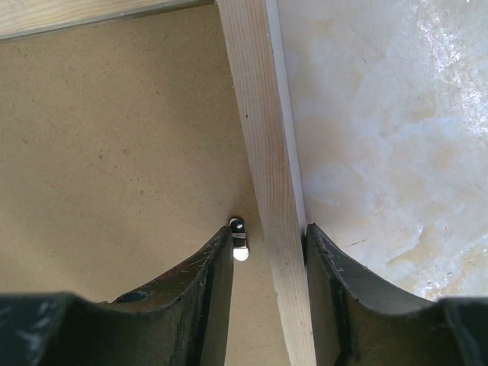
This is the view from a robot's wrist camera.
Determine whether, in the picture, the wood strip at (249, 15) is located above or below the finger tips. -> above
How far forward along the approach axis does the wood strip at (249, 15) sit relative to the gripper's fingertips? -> 1 inch
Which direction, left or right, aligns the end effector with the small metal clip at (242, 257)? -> left
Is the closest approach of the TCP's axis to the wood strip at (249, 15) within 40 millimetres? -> no
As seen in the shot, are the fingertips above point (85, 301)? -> yes
